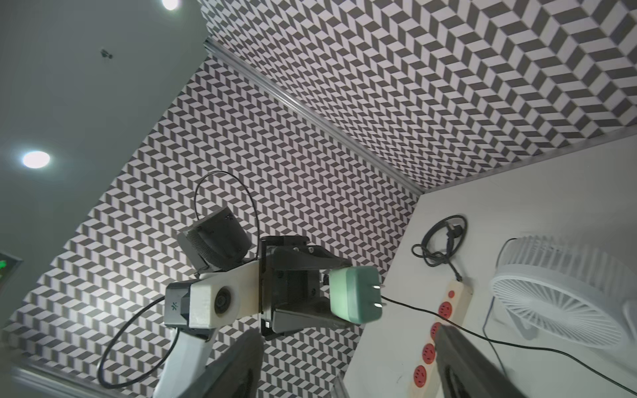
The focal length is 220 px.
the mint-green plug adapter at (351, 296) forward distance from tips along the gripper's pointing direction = 2.7 inches
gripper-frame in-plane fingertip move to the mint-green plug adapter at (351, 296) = right by 0.6 inches, down by 2.1 inches
